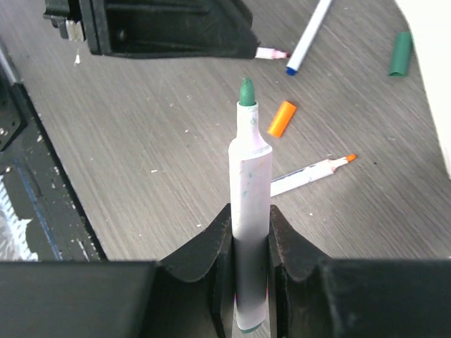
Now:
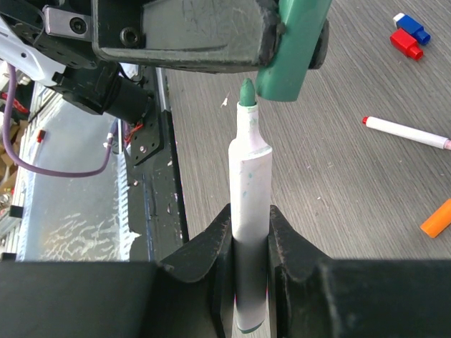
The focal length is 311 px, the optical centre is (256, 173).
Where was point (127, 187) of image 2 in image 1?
[1, 176]
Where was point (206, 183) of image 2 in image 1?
[82, 147]
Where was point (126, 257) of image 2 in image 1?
[24, 246]
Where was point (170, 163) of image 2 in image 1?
[39, 138]
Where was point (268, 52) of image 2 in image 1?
moved
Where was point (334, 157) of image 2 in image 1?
[191, 90]
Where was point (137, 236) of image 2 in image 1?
[28, 221]
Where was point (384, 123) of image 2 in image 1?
hidden
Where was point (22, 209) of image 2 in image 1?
out of view
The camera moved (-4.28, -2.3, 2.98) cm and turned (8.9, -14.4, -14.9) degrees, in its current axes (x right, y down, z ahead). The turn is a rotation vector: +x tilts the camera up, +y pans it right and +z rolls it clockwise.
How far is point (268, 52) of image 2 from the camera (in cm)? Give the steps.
Same point in image 1: it moved, so can't triangulate
Depth ~ 7.1 cm
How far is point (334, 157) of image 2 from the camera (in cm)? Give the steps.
Same point in image 1: (191, 90)
Lens distortion: small
Corrected for the turn = (191, 90) rotated by (-8.9, 14.4, 14.9) degrees = (286, 137)
Parallax in x = 286 - 334 = -48 px
Pixels from centre = 286 - 256 = 30 px
Depth = (focal length * move right - pixels from centre * move ahead) / parallax = (311 * (-4.28) - 30 * 2.98) / (-48) = (-1331.08 - 89.4) / (-48) = -1420.48 / (-48) = 29.6 cm
